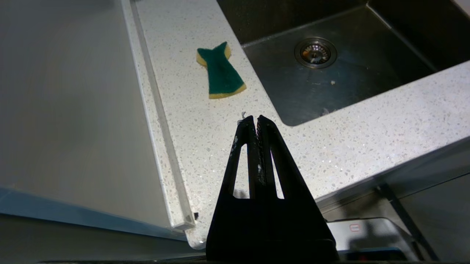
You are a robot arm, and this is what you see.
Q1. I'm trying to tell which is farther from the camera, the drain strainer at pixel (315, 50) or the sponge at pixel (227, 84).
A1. The drain strainer lies farther out.

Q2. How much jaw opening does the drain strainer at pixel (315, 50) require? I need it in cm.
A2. Best guess: 11.2 centimetres.

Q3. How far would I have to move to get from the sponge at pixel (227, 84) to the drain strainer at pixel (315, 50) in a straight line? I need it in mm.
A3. Straight line: 440 millimetres.

